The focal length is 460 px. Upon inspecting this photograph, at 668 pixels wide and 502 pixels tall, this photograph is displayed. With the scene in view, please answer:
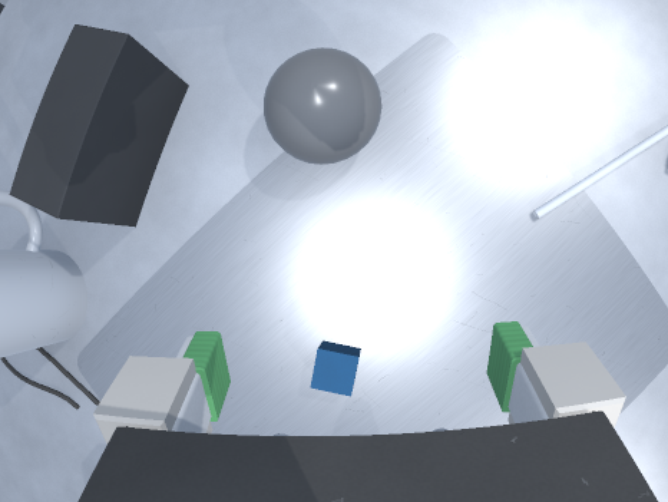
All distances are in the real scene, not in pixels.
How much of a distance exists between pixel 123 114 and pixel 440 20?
20.0 cm

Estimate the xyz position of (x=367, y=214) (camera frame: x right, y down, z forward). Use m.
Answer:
(0.020, -0.021, 0.268)

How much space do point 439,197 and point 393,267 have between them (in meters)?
0.05

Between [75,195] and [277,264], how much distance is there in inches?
4.86

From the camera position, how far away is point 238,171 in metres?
0.28

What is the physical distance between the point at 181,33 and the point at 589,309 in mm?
326

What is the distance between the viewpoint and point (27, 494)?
298mm

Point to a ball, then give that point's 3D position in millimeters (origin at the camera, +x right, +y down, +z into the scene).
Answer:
(323,105), at (-5, -68, 208)

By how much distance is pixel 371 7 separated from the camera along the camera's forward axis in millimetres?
268

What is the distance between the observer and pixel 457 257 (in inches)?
10.32

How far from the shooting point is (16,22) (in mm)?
301

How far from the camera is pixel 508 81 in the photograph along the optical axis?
10.21 inches

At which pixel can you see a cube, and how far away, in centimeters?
(336, 367), 24.6 centimeters

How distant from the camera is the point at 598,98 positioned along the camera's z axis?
0.25 metres

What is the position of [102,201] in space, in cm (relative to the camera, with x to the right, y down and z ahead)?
(-13.1, -2.8, 23.6)

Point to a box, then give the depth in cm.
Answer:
[99,129], 21.0 cm

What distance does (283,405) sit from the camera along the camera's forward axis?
0.27 metres
